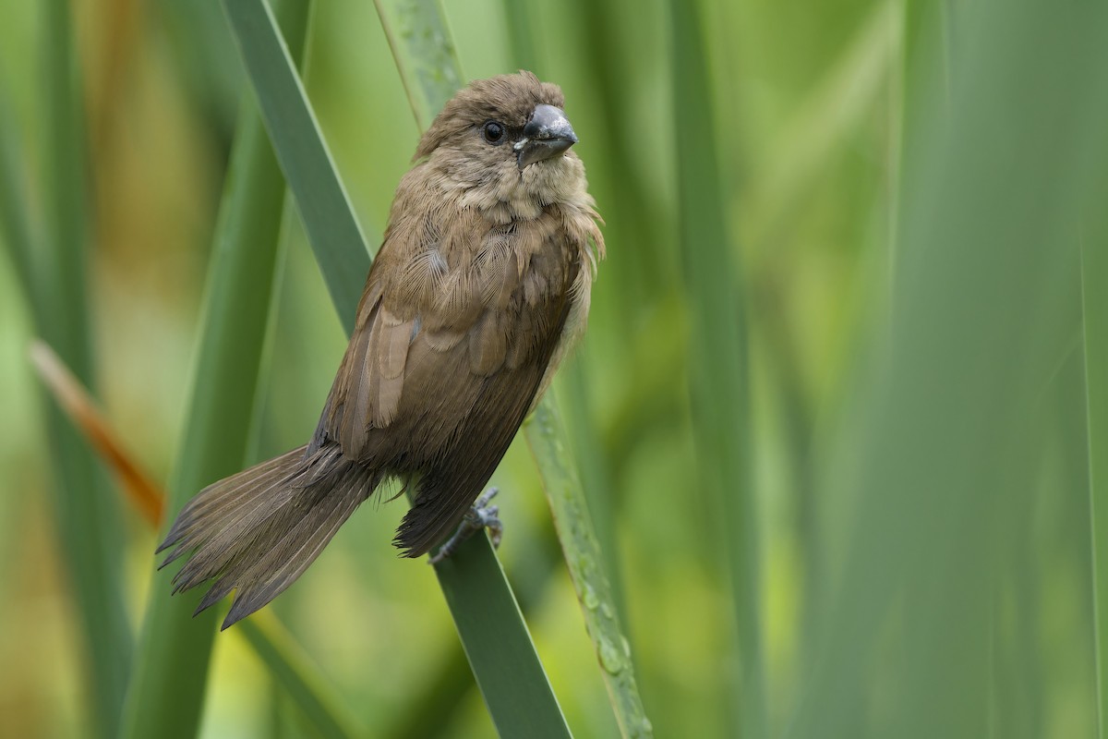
From where this photo was taken, how far away is the bird near x=423, y=349? Reply in plain English.
Roughly 22.5 centimetres.
